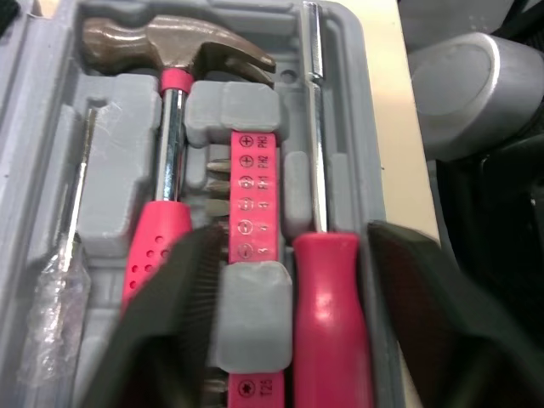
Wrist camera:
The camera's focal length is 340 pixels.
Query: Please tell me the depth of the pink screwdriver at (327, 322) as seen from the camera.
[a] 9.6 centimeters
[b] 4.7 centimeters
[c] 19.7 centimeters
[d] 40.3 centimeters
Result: a
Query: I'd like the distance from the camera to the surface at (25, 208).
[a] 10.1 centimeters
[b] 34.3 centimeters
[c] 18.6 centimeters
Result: a
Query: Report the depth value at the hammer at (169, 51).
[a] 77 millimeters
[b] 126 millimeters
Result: b
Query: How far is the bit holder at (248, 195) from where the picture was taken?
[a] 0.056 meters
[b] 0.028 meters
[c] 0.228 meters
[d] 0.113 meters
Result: d
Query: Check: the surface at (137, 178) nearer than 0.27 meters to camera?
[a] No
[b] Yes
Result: b
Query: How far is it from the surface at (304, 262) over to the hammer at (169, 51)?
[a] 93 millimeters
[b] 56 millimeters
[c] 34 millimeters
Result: a
